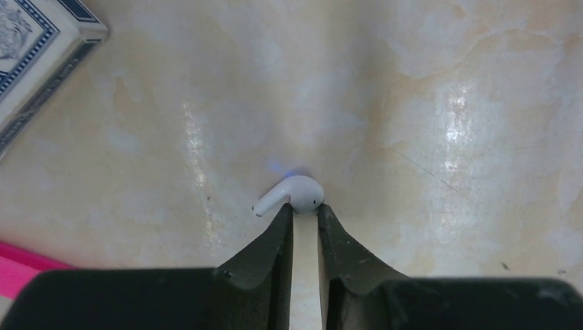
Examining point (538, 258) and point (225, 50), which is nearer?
point (225, 50)

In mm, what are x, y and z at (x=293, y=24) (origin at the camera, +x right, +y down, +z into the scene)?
(1, -53, 126)

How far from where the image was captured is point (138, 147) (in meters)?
0.147

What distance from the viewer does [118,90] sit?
13.9 centimetres

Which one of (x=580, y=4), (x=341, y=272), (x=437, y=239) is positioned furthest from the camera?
(x=437, y=239)

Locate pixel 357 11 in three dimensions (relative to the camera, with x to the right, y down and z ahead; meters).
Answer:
(0.025, -0.057, 0.123)

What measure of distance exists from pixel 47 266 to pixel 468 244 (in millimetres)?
205

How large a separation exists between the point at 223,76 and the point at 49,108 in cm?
7.7

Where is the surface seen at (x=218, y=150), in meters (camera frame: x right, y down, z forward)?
(-0.032, -0.006, 0.145)

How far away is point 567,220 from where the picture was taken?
0.145m

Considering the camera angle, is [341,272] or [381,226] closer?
[341,272]

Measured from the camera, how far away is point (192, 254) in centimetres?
16.5

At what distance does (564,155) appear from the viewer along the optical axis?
0.135 meters

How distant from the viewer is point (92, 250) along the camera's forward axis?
16.7 centimetres

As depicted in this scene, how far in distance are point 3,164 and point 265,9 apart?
13.7 cm

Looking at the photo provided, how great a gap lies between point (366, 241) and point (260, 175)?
5.9 cm

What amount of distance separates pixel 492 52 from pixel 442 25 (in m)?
0.023

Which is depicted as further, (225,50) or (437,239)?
(437,239)

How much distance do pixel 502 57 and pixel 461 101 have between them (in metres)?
0.022

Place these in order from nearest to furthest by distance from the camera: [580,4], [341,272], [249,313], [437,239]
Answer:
[249,313], [341,272], [580,4], [437,239]

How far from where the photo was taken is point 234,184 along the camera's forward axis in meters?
0.150

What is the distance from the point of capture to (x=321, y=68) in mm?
130

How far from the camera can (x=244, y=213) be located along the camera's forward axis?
155mm
